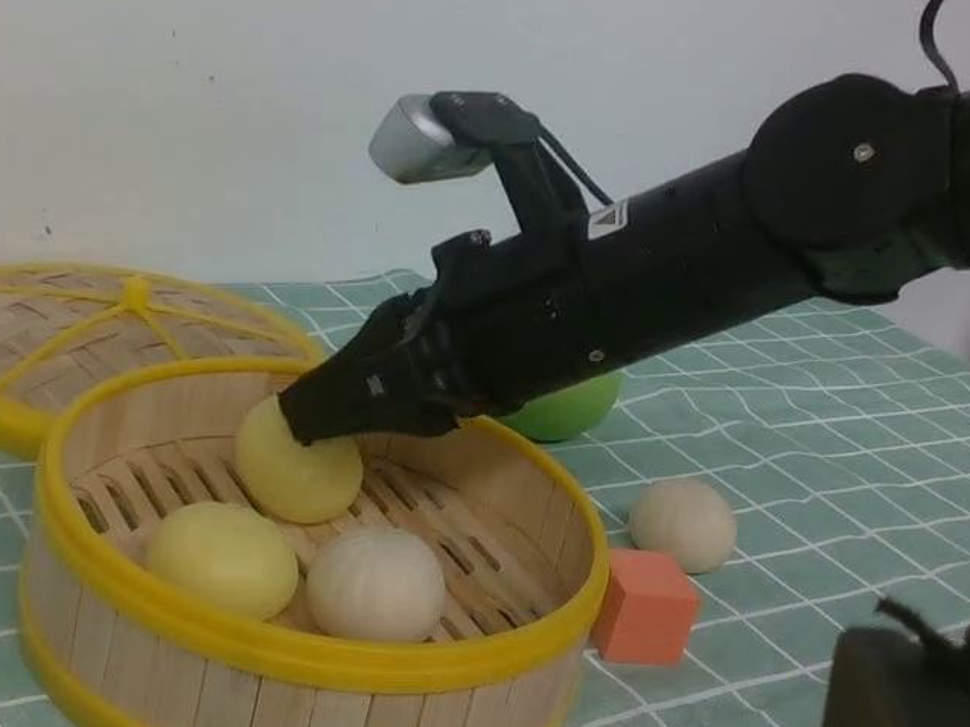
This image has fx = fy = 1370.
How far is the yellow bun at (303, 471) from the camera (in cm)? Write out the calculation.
Actual size ~ 5.6 cm
Edges: (236, 435), (354, 499)
Apparent size = sqrt((354 - 236)**2 + (499 - 435)**2) = 134 px
Distance from the camera = focal length * actual size / apparent size = 1370 * 5.6 / 134 = 57.3 cm
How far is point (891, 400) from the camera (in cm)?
98.9
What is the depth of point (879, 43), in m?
1.08
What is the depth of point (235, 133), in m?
0.83
